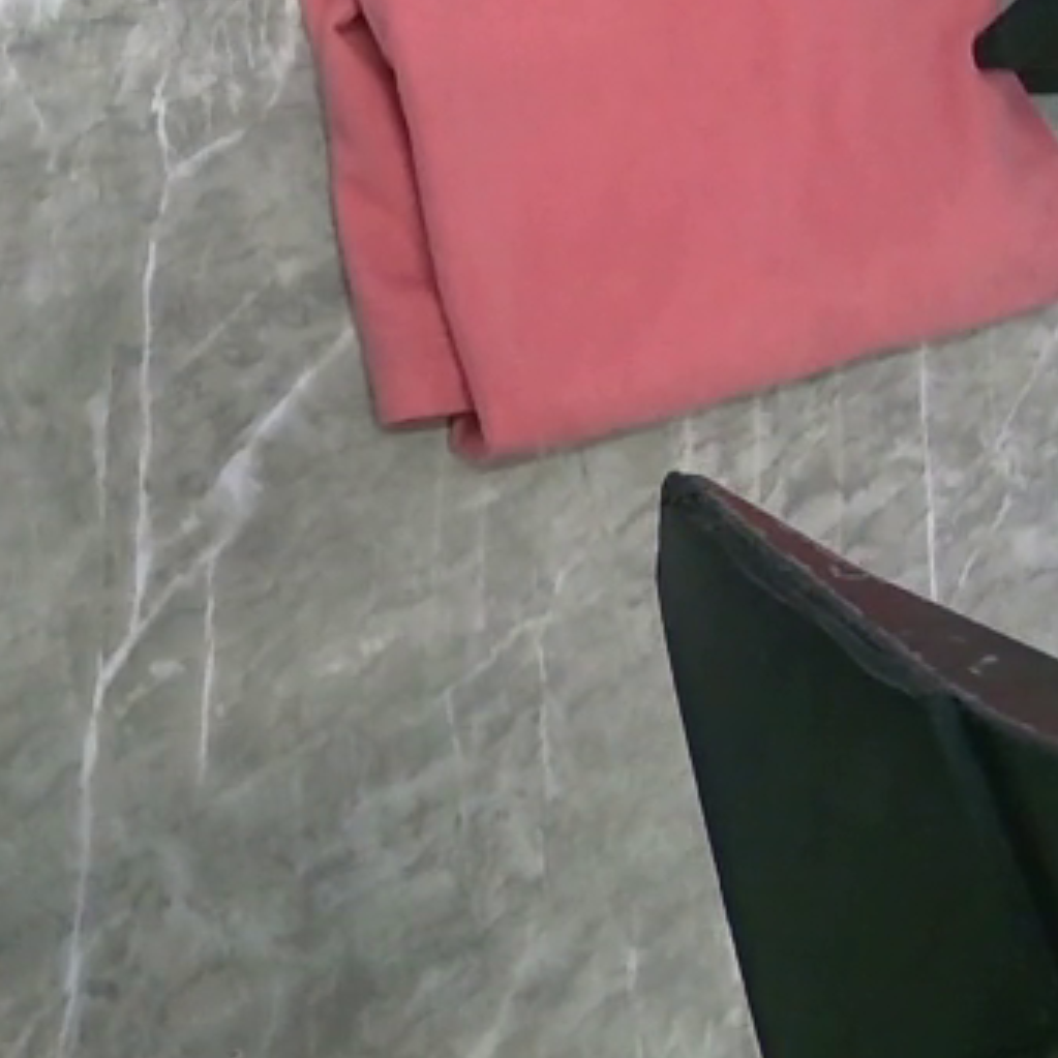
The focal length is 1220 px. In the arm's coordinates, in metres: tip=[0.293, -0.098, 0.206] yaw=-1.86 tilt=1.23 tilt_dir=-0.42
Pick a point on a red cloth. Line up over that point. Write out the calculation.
Red cloth: at (677, 153)
Going straight down, the gripper lands at: (77, 632)
Gap right in the image ~ 0.179 m
Gap up in the image ~ 0.161 m
Image right, in the arm's axes = (cos(yaw), sin(yaw)) = (cos(-1.86), sin(-1.86)) = (-0.285, -0.958)
Image up, in the arm's axes = (-sin(yaw), cos(yaw)) = (0.958, -0.285)
Move = gap right * image right + gap up * image up = 0.179 * (-0.285, -0.958) + 0.161 * (0.958, -0.285) = (0.103, -0.217) m
Goal = tip + move = (0.293, -0.098) + (0.103, -0.217) = (0.396, -0.315) m
Distance to move = sqrt(0.103**2 + (-0.217)**2) = 0.240 m
Already lined up (within 0.02 m)? 0.240 >= 0.02, so no
